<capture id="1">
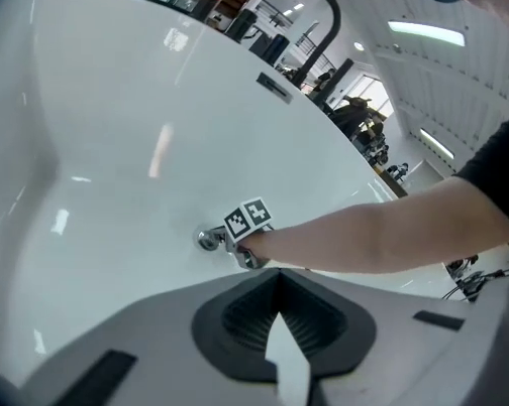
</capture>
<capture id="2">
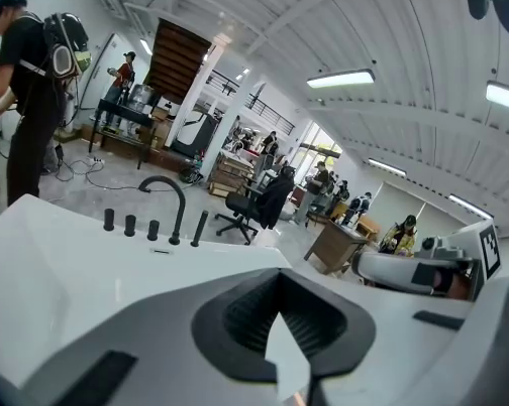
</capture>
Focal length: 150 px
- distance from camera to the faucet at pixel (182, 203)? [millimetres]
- 599 millimeters
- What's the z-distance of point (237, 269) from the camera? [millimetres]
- 738 millimeters
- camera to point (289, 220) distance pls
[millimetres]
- 2975 millimeters
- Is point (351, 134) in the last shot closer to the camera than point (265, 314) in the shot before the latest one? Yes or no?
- no
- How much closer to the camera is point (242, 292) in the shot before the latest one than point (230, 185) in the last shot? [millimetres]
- 2609 millimeters
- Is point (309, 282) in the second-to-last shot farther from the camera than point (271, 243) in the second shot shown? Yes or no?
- no
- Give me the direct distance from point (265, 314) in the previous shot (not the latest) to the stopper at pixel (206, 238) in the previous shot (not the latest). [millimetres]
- 448 millimeters
